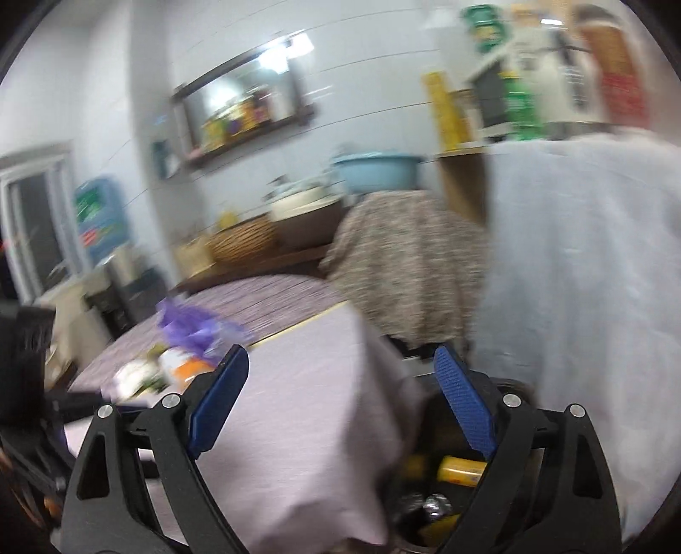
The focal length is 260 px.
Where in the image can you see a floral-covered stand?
[404,260]

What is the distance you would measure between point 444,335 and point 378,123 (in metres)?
0.98

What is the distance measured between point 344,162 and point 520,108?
2.052 feet

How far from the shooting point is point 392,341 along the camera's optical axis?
38.54 inches

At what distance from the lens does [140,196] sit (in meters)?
0.93

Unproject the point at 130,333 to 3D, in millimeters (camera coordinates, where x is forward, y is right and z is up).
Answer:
(639, -689, -184)

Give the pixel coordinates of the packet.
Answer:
[183,367]

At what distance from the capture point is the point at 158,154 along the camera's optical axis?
3.123 ft

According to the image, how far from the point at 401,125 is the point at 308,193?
0.63 metres

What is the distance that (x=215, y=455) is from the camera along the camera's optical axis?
0.22m

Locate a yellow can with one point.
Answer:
(462, 465)

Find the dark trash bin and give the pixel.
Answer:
(430,507)

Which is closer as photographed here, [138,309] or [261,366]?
[261,366]

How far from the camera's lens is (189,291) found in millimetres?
1044

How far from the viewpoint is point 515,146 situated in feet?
1.36

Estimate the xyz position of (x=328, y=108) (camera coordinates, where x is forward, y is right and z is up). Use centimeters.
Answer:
(106.6, -5.9, 80.1)

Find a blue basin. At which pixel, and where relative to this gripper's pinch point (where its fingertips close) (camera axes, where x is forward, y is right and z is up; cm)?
(375, 171), offset (68.9, 11.3, 38.8)

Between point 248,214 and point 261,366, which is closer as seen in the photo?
point 261,366

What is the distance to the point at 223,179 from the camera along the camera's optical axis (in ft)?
4.13

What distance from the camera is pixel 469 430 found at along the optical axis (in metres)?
0.07

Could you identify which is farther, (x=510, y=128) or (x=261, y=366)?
(x=510, y=128)

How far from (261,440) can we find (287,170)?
121.5 centimetres
